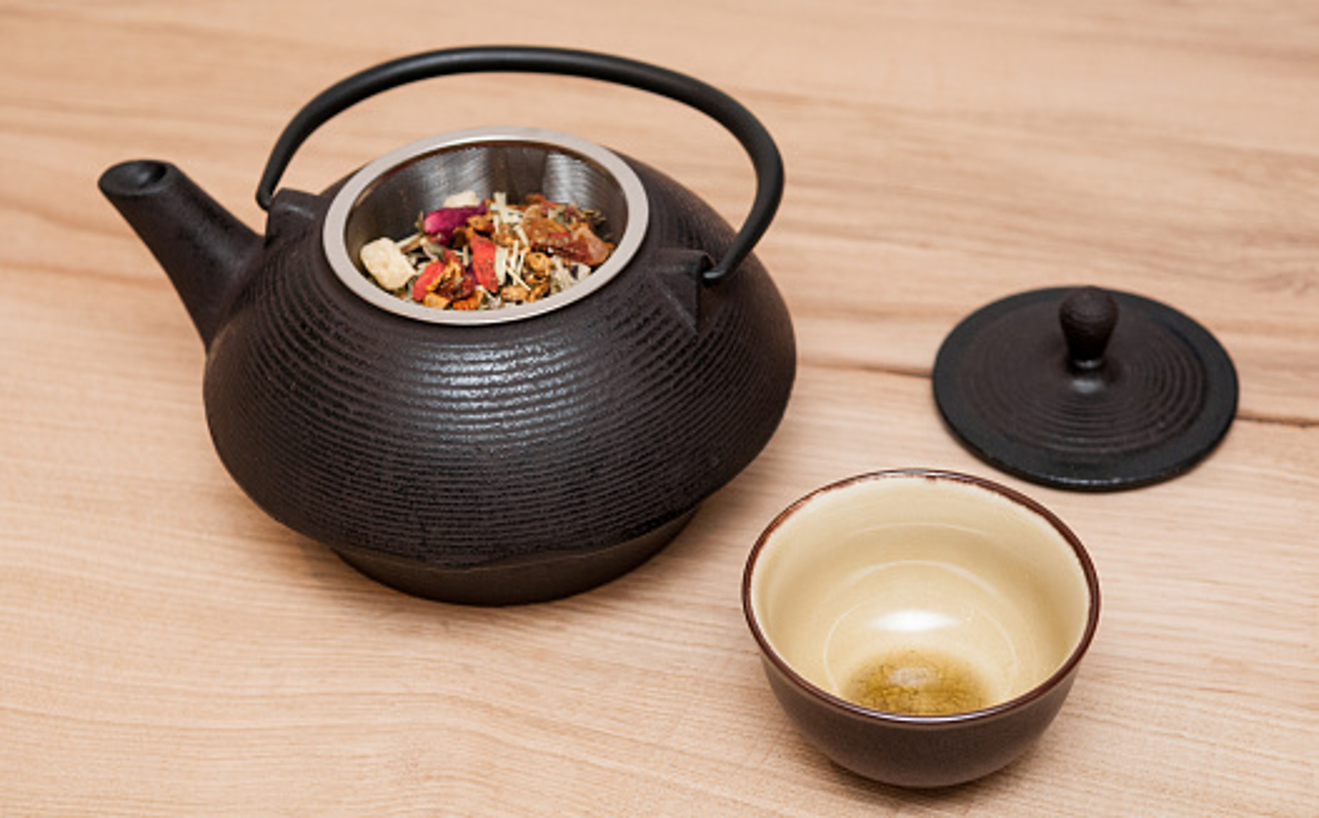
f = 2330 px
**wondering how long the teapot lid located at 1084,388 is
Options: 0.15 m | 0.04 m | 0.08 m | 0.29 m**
0.08 m

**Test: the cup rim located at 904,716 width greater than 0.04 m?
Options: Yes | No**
Yes

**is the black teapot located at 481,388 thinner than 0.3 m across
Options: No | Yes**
Yes

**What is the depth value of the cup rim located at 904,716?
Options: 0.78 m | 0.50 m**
0.50 m

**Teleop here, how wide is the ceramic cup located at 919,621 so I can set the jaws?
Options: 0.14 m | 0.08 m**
0.08 m

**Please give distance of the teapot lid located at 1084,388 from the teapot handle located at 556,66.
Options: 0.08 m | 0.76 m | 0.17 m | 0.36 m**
0.17 m

